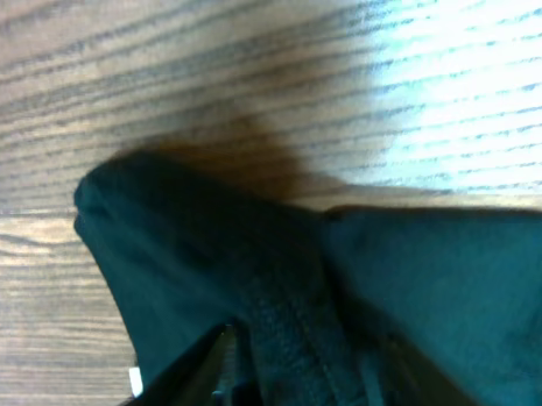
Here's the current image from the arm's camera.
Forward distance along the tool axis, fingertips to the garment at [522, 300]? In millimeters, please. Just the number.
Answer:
42
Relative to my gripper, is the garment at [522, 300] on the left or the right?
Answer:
right
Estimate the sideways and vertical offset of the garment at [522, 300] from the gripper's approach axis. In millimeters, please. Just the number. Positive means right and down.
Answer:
[81, 21]
